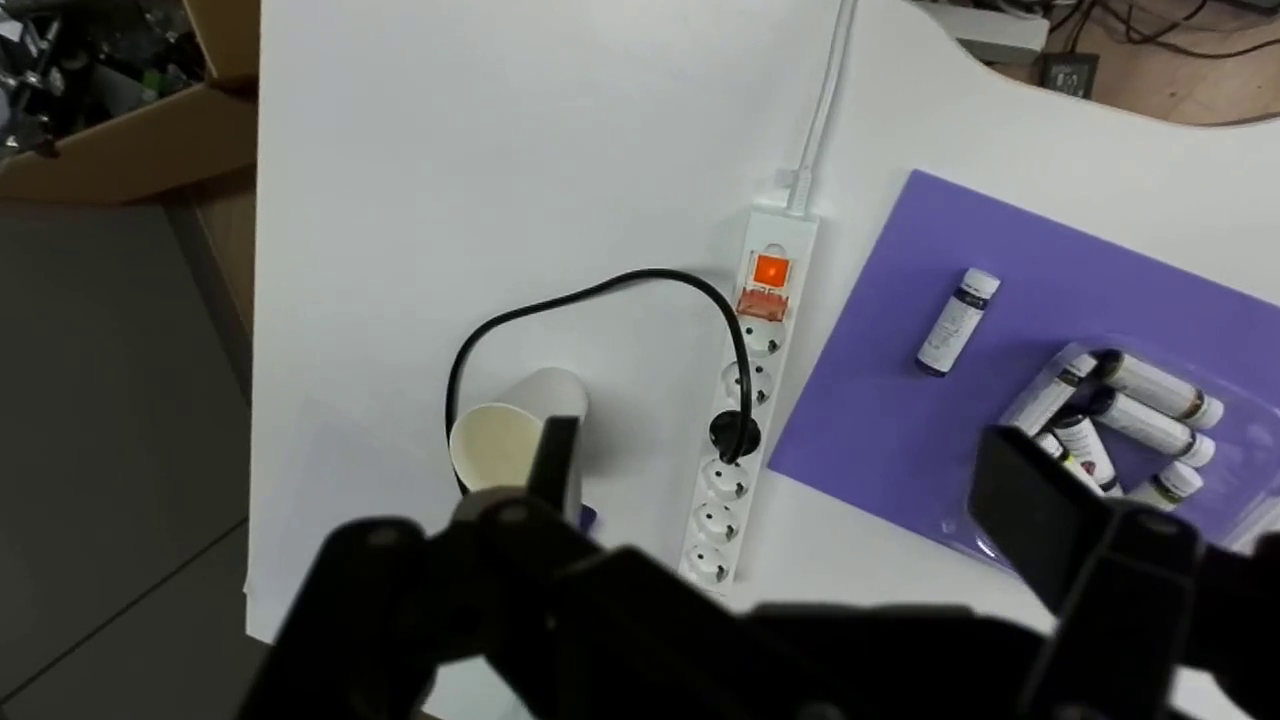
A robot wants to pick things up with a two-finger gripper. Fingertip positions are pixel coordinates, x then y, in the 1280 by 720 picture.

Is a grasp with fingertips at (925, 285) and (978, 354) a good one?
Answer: Yes

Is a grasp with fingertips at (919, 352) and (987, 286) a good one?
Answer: No

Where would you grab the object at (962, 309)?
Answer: [[923, 308], [982, 331]]

